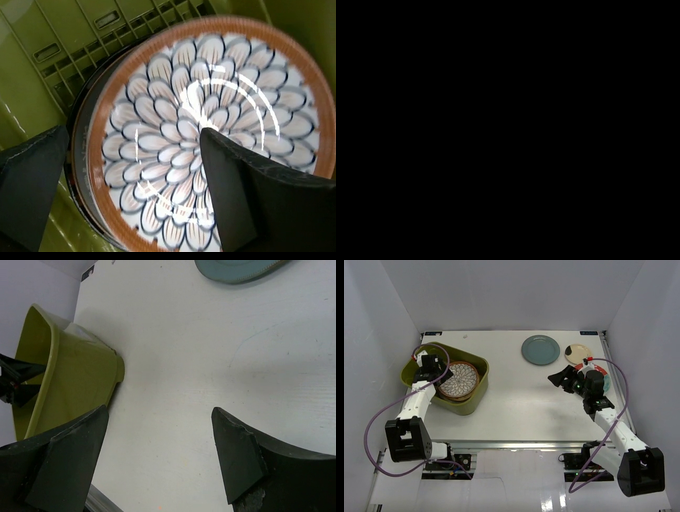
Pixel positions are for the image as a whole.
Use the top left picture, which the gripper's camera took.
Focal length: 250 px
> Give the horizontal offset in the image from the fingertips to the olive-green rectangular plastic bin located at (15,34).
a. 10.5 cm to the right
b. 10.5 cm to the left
b
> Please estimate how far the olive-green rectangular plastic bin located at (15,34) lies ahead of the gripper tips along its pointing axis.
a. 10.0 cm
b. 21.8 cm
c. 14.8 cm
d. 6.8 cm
a
